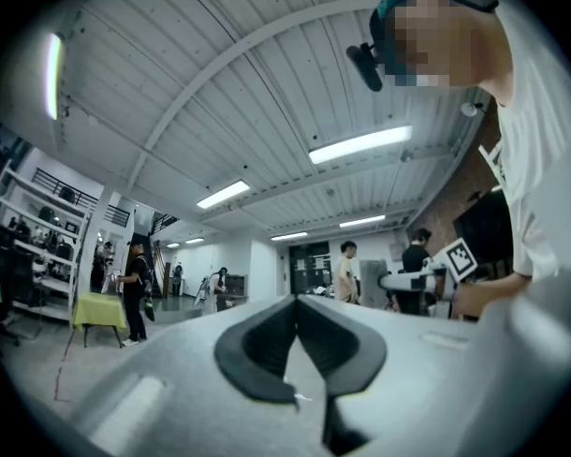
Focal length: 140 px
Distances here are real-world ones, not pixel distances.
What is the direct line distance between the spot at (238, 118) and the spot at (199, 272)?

551 cm.

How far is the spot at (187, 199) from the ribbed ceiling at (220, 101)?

260 cm.

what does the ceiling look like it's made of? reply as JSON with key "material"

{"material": "metal"}

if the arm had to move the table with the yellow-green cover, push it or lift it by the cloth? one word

Push

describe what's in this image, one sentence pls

A fisheye view past a pair of dark gripper fingers into a large workshop-like room, with several people standing around, shelves on the left and a person in a white top close by on the right.

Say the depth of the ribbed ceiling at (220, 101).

119 cm.

